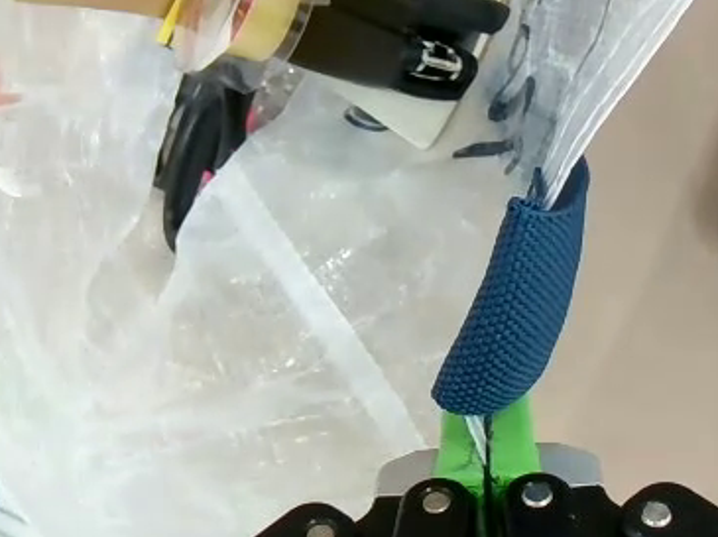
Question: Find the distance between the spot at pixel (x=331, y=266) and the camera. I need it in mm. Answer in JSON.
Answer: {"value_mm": 302}

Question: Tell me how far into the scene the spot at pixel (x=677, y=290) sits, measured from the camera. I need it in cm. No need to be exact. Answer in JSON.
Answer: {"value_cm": 32}

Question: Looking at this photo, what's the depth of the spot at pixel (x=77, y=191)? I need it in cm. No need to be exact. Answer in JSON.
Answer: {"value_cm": 28}

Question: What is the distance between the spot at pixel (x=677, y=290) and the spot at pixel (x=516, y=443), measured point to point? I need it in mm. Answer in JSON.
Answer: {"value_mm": 243}

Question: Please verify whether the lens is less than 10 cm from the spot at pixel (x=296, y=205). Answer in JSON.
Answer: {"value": false}

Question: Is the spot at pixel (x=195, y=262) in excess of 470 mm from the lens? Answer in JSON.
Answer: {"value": false}

